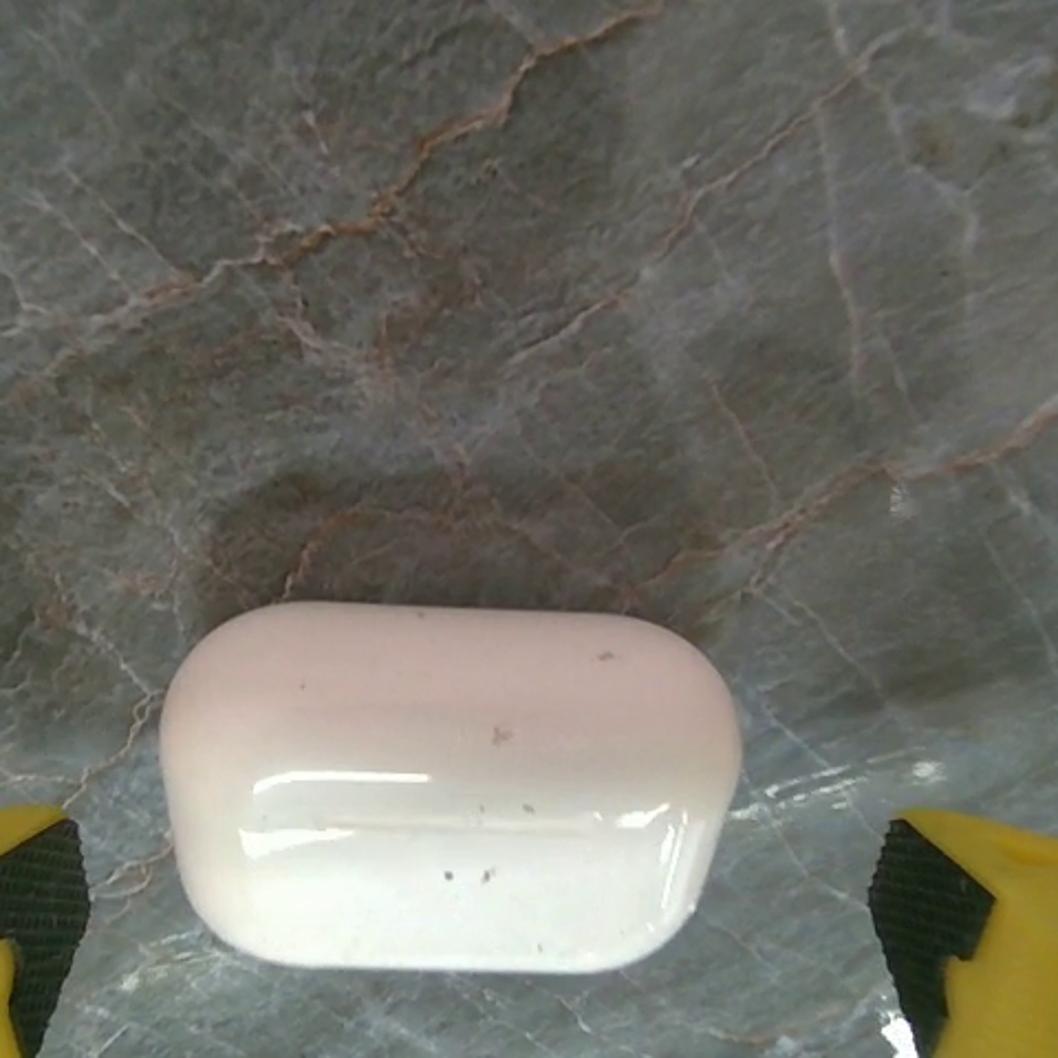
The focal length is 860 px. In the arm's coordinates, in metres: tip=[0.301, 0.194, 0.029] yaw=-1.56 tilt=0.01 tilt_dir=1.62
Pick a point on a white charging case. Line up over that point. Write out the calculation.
White charging case: at (450, 752)
Going straight down, the gripper lands at: (479, 845)
Offset right in the image: about -0.003 m
Offset up in the image: about 0.014 m
Image right, in the arm's axes = (cos(yaw), sin(yaw)) = (cos(-1.56), sin(-1.56)) = (0.011, -1.000)
Image up, in the arm's axes = (-sin(yaw), cos(yaw)) = (1.000, 0.011)
Move = offset right * image right + offset up * image up = -0.003 * (0.011, -1.000) + 0.014 * (1.000, 0.011) = (0.014, 0.003) m
Target = tip + move = (0.301, 0.194) + (0.014, 0.003) = (0.315, 0.197) m
Distance to move = sqrt(0.014^2 + 0.003^2) = 0.014 m
Lined up to begin with (within 0.02 m)? 0.014 < 0.02, so yes
